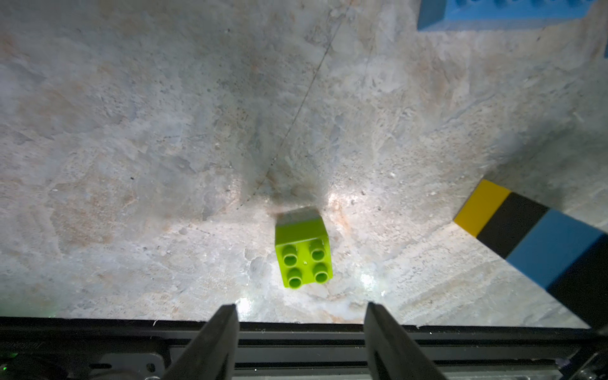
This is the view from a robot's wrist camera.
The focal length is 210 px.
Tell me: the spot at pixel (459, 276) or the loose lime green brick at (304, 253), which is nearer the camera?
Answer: the loose lime green brick at (304, 253)
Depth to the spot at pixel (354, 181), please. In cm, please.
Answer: 13.0 cm
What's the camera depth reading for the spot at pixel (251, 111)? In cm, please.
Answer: 11.0 cm
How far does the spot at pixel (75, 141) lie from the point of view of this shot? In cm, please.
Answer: 10.7 cm
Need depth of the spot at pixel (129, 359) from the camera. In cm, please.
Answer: 15.7 cm
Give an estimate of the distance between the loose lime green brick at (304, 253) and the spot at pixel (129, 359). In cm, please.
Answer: 15.6 cm
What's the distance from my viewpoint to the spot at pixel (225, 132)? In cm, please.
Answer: 11.2 cm
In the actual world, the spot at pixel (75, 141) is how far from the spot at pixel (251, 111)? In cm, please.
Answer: 9.0 cm
